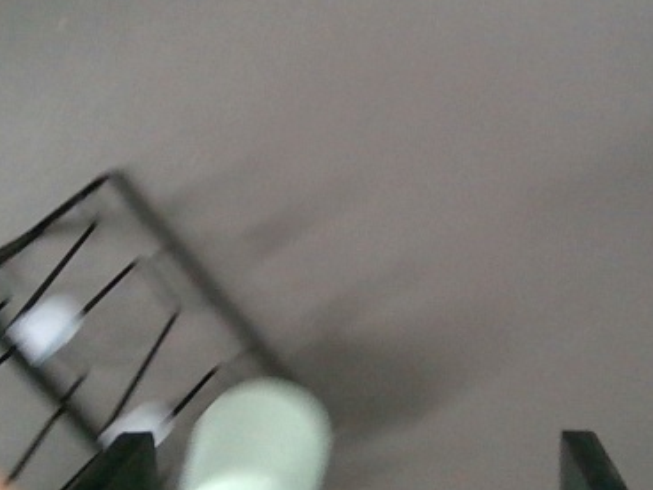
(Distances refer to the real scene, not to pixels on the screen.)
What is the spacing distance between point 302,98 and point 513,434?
0.274 m

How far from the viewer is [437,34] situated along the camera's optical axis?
41.5cm

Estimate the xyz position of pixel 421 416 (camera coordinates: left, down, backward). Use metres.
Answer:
(-0.067, 0.119, -0.480)

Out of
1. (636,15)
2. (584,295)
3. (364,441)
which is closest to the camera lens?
(636,15)

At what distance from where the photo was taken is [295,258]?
0.454 m

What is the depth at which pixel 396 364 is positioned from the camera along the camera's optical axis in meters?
0.471

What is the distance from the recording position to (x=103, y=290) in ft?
1.521

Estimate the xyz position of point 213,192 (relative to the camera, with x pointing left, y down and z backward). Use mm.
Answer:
(71, -34, -445)

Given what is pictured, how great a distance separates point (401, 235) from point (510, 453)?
17.9cm

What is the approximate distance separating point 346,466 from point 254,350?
0.107 meters

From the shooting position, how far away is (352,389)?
0.476 m

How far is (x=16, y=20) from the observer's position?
0.423m

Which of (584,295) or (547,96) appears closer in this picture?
(547,96)

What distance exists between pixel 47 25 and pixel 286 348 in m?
0.251

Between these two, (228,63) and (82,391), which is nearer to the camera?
(228,63)

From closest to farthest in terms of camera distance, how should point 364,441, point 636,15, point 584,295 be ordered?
point 636,15 < point 584,295 < point 364,441

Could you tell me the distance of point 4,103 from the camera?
0.436 m

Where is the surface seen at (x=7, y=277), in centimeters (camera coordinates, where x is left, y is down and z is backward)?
(20.5, 2.1, -46.5)

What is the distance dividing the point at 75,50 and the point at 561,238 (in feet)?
1.080

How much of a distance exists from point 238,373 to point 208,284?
65mm

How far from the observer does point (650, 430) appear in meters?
0.477

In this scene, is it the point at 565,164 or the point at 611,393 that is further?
the point at 611,393

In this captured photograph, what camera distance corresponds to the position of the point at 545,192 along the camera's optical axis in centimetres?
43.7
